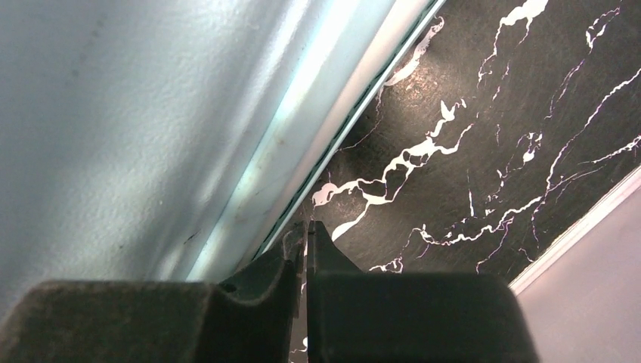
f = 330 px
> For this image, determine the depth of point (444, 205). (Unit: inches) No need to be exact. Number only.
9
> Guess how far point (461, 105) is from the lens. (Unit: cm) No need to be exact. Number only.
20
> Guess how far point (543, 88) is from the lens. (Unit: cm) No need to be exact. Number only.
19
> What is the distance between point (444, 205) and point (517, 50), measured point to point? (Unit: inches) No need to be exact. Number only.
4
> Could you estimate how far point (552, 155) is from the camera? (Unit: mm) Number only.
200
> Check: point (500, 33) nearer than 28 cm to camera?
Yep.
